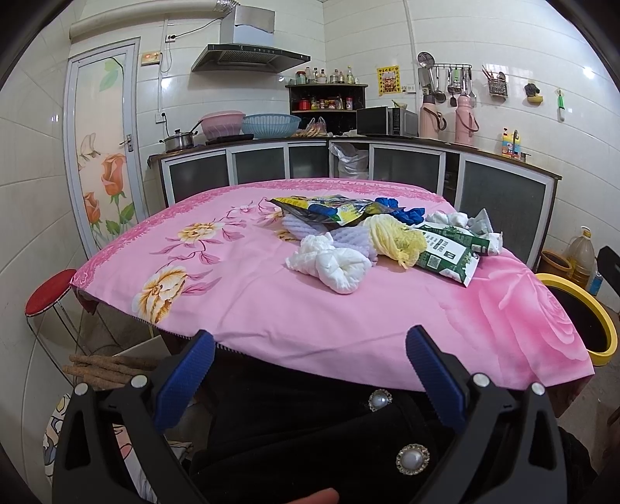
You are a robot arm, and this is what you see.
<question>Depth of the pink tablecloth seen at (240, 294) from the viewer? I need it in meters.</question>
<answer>Its depth is about 0.231 meters.</answer>
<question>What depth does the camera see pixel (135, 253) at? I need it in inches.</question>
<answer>Its depth is about 13.1 inches.</answer>
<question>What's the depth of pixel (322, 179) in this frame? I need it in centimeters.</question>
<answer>That's 83.8 centimeters.</answer>
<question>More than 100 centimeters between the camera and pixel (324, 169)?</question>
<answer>yes</answer>
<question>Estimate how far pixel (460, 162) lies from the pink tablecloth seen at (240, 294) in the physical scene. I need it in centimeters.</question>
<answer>Approximately 146.0 centimeters.</answer>
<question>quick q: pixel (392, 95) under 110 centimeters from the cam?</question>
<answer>no</answer>
